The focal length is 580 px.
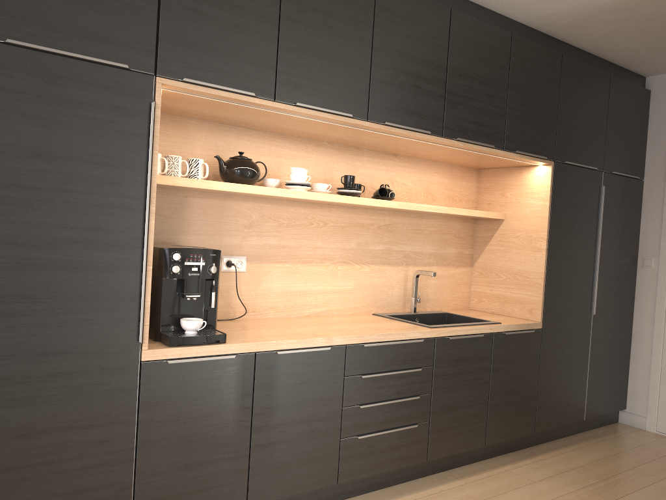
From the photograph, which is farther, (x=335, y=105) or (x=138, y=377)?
(x=335, y=105)

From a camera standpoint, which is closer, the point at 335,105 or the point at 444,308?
the point at 335,105

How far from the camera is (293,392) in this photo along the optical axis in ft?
8.68

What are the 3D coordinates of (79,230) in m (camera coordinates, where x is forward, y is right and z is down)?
(2.06, -0.91, -0.07)

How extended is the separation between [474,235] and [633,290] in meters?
1.37

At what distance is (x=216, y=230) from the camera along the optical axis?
3.01 m

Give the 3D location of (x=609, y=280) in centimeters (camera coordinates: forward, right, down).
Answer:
(423, 203, 22)

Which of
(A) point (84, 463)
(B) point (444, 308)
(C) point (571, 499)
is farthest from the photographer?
(B) point (444, 308)

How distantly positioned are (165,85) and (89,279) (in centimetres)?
79

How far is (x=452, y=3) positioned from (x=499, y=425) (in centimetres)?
250

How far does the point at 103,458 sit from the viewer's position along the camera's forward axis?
7.08ft

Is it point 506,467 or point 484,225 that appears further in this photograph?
point 484,225

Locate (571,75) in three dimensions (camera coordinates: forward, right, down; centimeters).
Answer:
(379, 157, -115)

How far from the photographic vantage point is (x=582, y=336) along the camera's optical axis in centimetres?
407

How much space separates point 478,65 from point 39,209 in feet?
7.88

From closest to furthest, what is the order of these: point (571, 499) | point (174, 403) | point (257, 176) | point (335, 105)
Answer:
point (174, 403) → point (335, 105) → point (257, 176) → point (571, 499)

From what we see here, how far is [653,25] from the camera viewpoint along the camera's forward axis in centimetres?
345

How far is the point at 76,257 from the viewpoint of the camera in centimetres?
206

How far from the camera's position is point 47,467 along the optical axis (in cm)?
204

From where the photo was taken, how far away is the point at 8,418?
196 cm

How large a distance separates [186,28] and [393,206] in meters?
1.59

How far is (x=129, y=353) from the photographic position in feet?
7.19

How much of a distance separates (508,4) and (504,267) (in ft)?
5.56
